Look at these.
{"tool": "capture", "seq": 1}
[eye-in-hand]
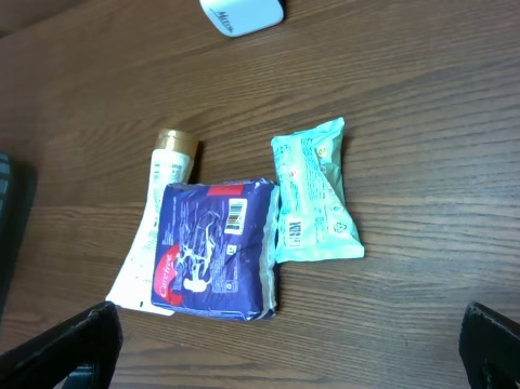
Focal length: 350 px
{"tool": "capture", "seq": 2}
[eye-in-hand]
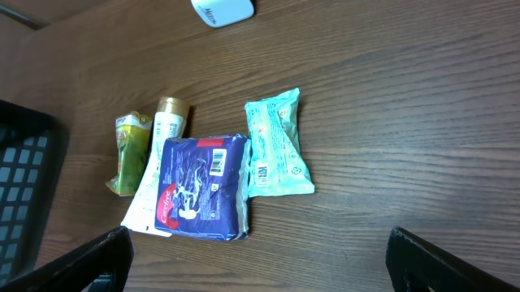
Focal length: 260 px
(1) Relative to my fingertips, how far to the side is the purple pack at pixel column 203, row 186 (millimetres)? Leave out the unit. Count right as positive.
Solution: -67
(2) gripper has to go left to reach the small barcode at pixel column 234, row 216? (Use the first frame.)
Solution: Yes.
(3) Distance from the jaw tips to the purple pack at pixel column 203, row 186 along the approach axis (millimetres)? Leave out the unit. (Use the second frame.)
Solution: 197
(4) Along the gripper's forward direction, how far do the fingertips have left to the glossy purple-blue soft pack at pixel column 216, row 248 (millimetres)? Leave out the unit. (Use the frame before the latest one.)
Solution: 198
